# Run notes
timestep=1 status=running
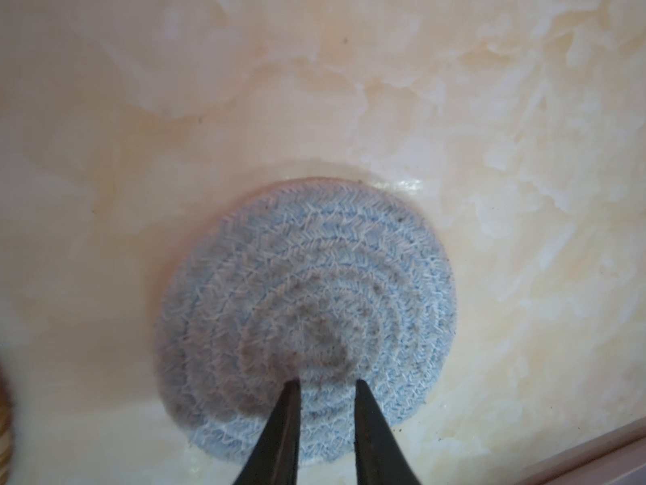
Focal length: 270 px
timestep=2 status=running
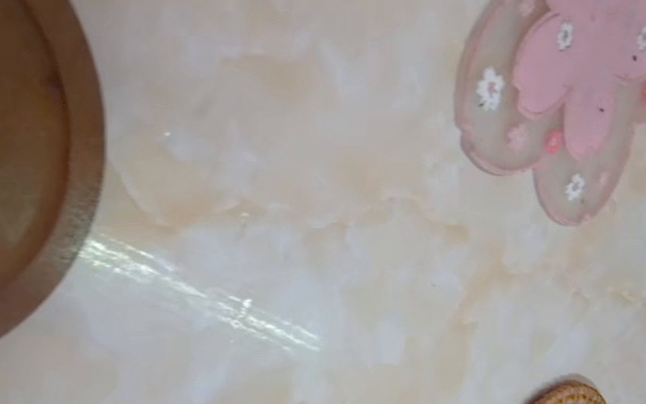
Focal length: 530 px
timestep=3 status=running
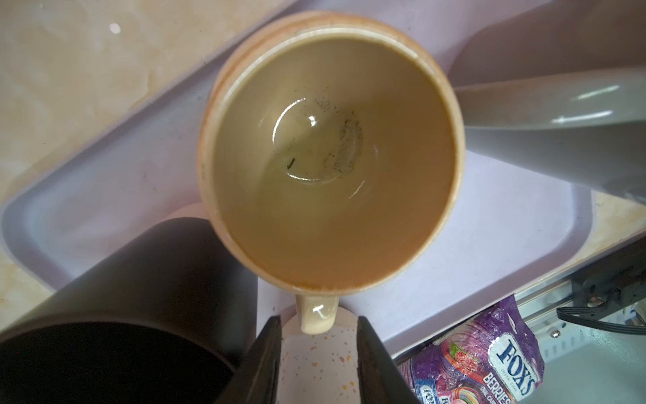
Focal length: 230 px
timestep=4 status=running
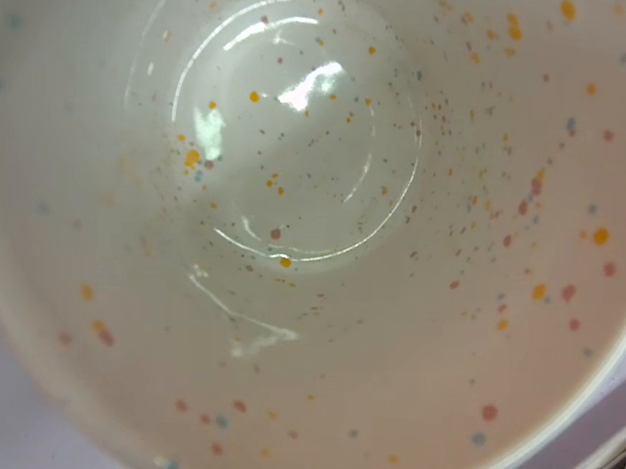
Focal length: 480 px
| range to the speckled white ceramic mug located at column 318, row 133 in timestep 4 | 5.4 inches. |
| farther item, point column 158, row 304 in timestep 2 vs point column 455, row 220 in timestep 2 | Point column 455, row 220 in timestep 2. |
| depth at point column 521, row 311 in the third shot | 9.6 inches. |
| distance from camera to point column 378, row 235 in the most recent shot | 5.7 inches. |
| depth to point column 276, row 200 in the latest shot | 5.5 inches. |
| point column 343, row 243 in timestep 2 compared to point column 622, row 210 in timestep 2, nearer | Point column 343, row 243 in timestep 2. |
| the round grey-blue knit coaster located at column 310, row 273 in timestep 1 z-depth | 3.5 inches. |
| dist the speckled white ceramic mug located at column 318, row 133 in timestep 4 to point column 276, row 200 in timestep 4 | 0.8 inches. |
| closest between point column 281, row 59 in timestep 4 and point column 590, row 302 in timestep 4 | Point column 590, row 302 in timestep 4. |
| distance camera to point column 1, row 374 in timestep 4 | 6.0 inches. |
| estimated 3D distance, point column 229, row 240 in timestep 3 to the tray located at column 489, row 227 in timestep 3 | 8.4 inches. |
